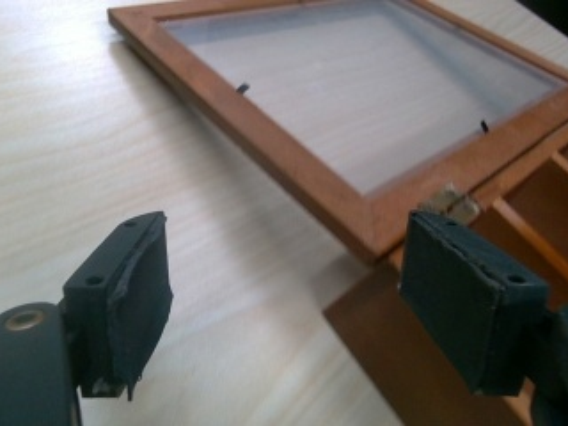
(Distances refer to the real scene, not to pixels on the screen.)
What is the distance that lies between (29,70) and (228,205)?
120mm

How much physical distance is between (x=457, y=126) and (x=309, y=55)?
0.115 meters

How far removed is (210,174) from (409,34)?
9.92 inches

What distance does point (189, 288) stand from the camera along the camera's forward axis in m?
0.148

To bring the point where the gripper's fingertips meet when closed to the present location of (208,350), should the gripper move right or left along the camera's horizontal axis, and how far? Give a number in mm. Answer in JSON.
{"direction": "left", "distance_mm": 27}

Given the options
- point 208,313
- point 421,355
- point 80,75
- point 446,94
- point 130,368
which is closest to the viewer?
point 130,368

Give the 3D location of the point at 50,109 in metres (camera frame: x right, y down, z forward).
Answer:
(-0.109, -0.049, 0.169)

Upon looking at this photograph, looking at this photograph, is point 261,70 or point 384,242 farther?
point 261,70

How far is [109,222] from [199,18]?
0.163 m

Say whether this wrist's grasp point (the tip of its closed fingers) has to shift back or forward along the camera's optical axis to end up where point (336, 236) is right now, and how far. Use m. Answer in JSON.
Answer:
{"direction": "forward", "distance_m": 0.023}

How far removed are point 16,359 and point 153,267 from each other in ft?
0.111

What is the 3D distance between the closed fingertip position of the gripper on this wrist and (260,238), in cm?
6.1

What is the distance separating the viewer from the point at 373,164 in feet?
0.748

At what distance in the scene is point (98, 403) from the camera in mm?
114

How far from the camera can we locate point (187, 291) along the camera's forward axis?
14.8 centimetres

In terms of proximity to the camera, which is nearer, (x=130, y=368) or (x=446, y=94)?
(x=130, y=368)

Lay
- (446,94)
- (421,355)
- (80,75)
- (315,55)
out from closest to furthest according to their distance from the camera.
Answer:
(421,355) → (80,75) → (315,55) → (446,94)

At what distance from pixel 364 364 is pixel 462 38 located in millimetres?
341

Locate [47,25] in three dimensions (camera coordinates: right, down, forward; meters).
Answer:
(-0.129, -0.103, 0.197)

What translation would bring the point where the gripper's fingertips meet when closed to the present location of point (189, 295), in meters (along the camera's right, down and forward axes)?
(-0.037, 0.026, 0.034)

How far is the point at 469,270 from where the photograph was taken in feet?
0.246

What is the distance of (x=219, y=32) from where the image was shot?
0.246 metres

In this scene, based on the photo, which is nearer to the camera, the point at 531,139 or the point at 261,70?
the point at 531,139

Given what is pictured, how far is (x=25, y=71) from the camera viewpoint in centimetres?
17.5

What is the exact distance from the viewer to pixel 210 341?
0.141 m

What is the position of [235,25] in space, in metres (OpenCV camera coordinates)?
(-0.033, -0.127, 0.257)

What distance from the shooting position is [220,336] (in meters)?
0.143
